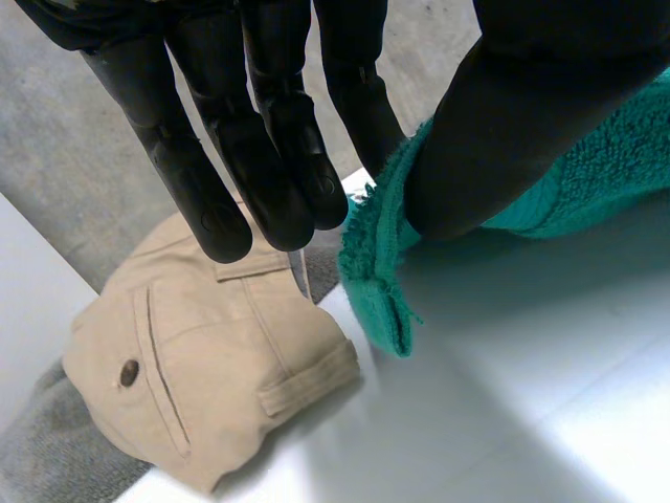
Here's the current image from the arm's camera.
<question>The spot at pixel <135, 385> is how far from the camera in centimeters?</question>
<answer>Estimated at 23.7 cm.</answer>
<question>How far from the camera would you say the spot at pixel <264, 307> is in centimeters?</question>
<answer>Maybe 26.8 cm.</answer>
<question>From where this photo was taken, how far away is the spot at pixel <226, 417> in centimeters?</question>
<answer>About 20.5 cm.</answer>
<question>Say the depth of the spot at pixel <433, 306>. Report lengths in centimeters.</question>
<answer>25.5 cm or so.</answer>
